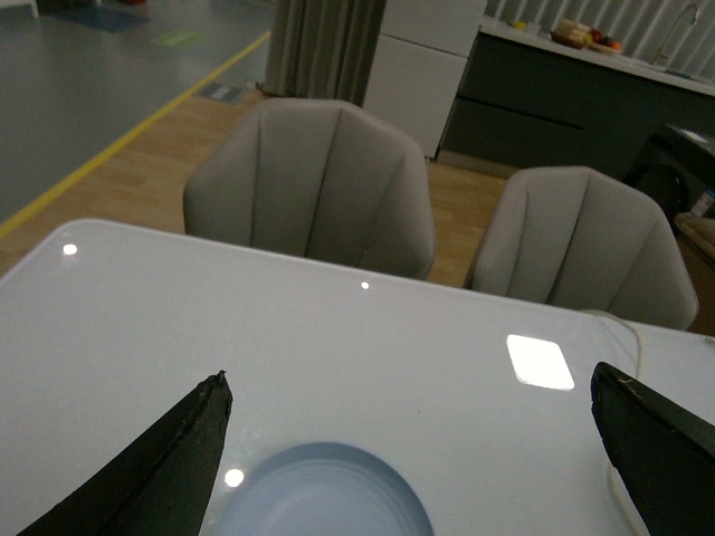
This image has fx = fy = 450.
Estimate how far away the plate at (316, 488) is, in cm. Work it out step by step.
Real size: about 16.5 cm
Edges: (237, 489), (411, 489)
Size in the image = 411 - 237 = 174 px
Depth = focal length * real size / size in the image = 450 * 16.5 / 174 = 42.7 cm
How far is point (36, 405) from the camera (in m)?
0.446
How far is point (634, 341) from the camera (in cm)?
75.8
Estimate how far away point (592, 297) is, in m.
0.952
